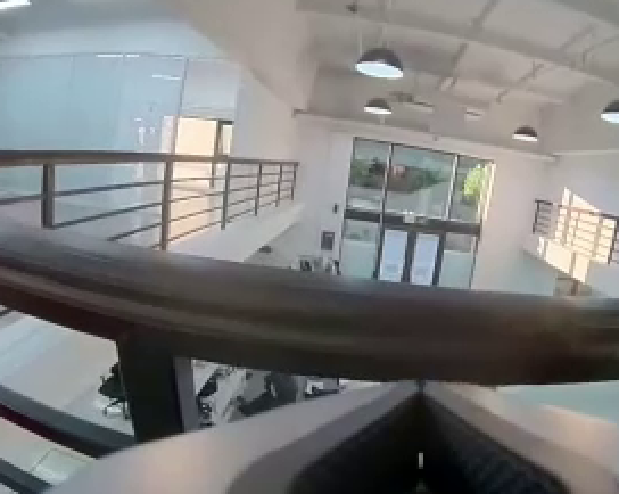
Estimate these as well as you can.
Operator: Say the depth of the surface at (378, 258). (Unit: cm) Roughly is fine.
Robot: Approximately 786 cm.
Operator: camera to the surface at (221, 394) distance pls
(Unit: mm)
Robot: Its depth is about 4609 mm.
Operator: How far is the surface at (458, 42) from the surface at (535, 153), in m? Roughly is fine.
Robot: Best guess: 3.06 m.
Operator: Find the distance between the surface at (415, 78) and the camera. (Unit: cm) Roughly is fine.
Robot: I'd estimate 611 cm.
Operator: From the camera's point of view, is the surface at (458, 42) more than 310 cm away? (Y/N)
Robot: Y
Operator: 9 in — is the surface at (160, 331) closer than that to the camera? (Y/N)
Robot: N
